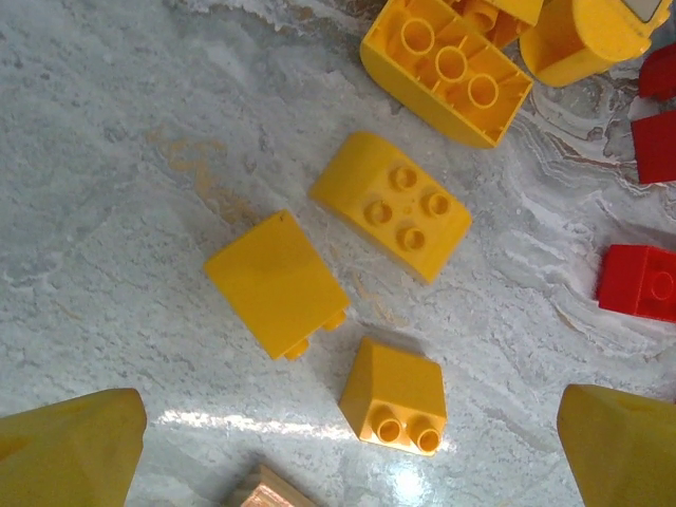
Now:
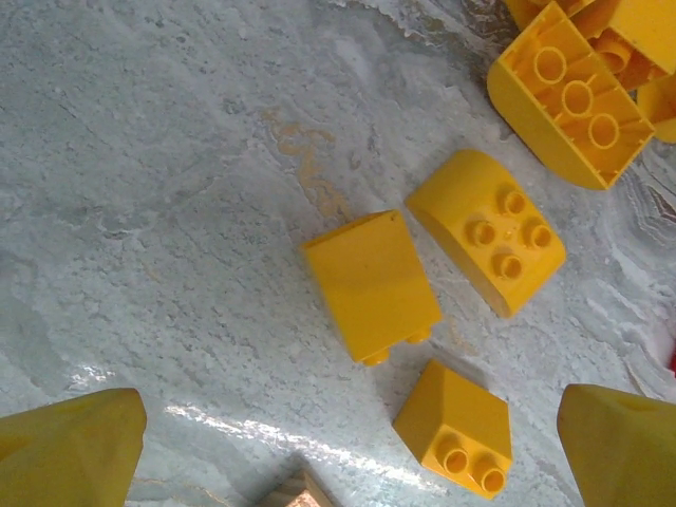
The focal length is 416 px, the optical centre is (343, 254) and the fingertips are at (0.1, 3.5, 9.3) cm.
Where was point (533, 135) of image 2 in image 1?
[419, 106]
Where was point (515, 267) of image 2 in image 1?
[419, 239]
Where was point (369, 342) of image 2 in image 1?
[284, 338]
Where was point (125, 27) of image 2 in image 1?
out of view
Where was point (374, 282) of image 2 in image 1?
[276, 282]
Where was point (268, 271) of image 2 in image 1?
[186, 287]
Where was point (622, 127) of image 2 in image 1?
[500, 83]
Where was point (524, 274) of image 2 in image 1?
[429, 243]
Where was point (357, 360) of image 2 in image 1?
[277, 356]
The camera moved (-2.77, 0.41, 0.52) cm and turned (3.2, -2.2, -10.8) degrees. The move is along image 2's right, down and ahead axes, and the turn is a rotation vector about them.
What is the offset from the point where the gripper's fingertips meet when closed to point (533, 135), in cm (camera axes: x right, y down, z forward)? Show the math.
Match in image 1: (419, 106)
Lens distortion: small
Without the rotation = (419, 106) rotated by (-3.2, 2.2, 10.8) degrees = (458, 148)
Parallax in x = 458 - 533 = -75 px
Pixels from centre = 458 - 343 = 115 px
Depth = (focal length × move right - pixels from centre × move ahead) / parallax = (416 × (-2.77) - 115 × 0.52) / (-75) = (-1152.32 - 59.8) / (-75) = -1212.12 / (-75) = 16.2 cm
Right of the camera = (x - centre x) × depth / focal length = (533 - 343) × 16.2 / 416 = 7.4 cm
Down from the camera = (y - centre y) × depth / focal length = (135 - 254) × 16.2 / 416 = -4.6 cm
Offset = (right, down, depth) - fingertips = (7.4, -4.6, 16.2) - (0.1, 3.5, 9.3) = (7.3, -8.1, 6.9) cm
Is that point where the fingertips would close? no
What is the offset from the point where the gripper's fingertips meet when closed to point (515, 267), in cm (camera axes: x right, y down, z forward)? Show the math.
Match in image 1: (419, 239)
Lens distortion: small
Without the rotation = (419, 239) rotated by (-3.2, 2.2, 10.8) degrees = (435, 278)
Parallax in x = 435 - 515 = -80 px
Pixels from centre = 435 - 343 = 92 px
Depth = (focal length × move right - pixels from centre × move ahead) / parallax = (416 × (-2.77) - 92 × 0.52) / (-80) = (-1152.32 - 47.84) / (-80) = -1200.16 / (-80) = 15.0 cm
Right of the camera = (x - centre x) × depth / focal length = (515 - 343) × 15.0 / 416 = 6.2 cm
Down from the camera = (y - centre y) × depth / focal length = (267 - 254) × 15.0 / 416 = 0.5 cm
Offset = (right, down, depth) - fingertips = (6.2, 0.5, 15.0) - (0.1, 3.5, 9.3) = (6.1, -3.0, 5.7) cm
Is that point where the fingertips would close? no
